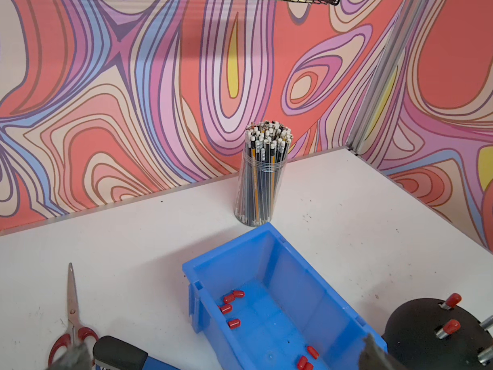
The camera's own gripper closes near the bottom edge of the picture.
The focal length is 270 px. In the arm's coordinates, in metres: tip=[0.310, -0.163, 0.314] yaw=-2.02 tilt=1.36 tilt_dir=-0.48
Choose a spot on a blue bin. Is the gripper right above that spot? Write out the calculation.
Blue bin: at (290, 312)
Where the gripper would land: below the picture
Error right in the picture ≈ 0.140 m
Error up in the picture ≈ 0.189 m
Picture right, in the arm's axes = (cos(yaw), sin(yaw)) = (cos(-2.02), sin(-2.02)) = (-0.434, -0.901)
Picture up, in the arm's axes = (-sin(yaw), cos(yaw)) = (0.901, -0.434)
Move = error right · picture right + error up · picture up = 0.140 · (-0.434, -0.901) + 0.189 · (0.901, -0.434) = (0.110, -0.208) m
Target = tip + move = (0.310, -0.163) + (0.110, -0.208) = (0.420, -0.371) m
Distance to move = √(0.110² + (-0.208)²) = 0.235 m
Lined up (within 0.02 m)? 0.235 ≥ 0.02, so no
